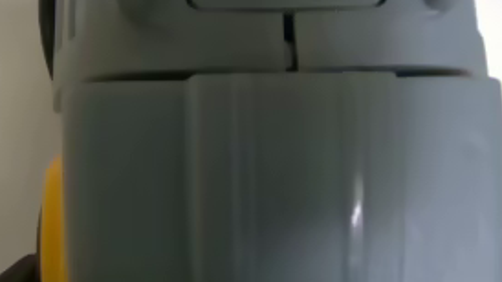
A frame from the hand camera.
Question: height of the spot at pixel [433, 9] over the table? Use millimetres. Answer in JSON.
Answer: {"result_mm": 55}

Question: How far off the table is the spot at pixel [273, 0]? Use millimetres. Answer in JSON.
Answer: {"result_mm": 56}

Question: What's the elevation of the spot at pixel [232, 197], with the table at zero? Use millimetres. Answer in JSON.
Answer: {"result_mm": 53}

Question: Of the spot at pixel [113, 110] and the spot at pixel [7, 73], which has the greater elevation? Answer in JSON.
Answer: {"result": "spot at pixel [113, 110]"}

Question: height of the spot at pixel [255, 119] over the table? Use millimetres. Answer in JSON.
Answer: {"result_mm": 55}

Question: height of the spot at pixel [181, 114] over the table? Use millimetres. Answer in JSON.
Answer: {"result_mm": 54}

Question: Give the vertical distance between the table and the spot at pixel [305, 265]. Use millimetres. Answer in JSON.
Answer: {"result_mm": 52}

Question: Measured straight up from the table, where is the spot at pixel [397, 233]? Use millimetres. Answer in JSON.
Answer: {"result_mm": 52}

